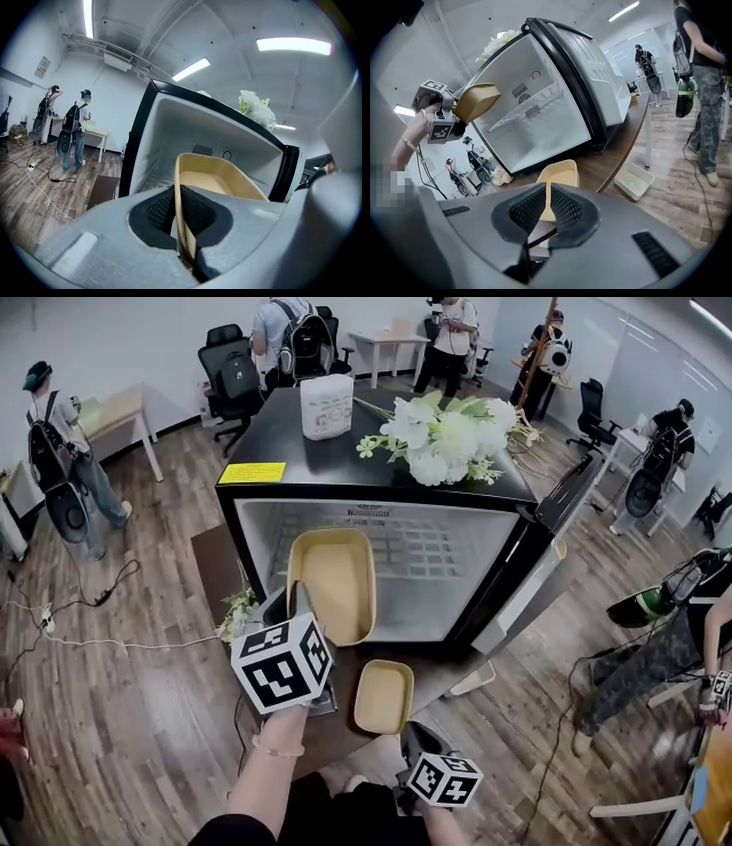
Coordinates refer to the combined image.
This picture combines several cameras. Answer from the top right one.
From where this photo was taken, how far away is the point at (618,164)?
19.4 cm.
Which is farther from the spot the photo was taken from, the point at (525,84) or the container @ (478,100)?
The point at (525,84).
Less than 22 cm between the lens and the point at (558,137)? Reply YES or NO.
NO.
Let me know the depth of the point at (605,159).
23.5 cm.
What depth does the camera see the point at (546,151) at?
36.9 cm.
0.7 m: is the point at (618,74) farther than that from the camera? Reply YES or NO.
NO.
